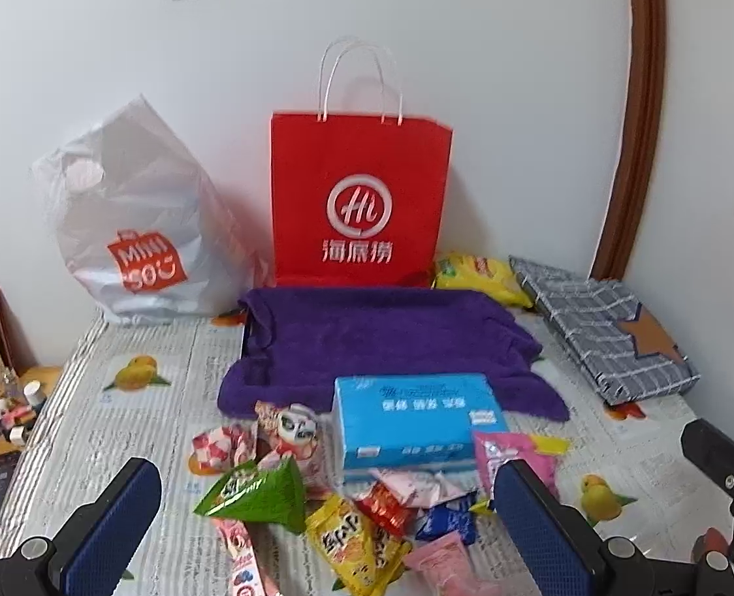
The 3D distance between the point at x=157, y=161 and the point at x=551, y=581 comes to 0.47 m.
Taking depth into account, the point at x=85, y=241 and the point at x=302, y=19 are 0.44 m apart.
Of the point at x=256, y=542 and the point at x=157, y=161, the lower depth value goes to the point at x=256, y=542.
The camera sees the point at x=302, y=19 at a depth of 0.48 m.
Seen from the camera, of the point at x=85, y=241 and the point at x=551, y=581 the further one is the point at x=85, y=241.
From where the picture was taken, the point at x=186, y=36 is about 0.46 m away.
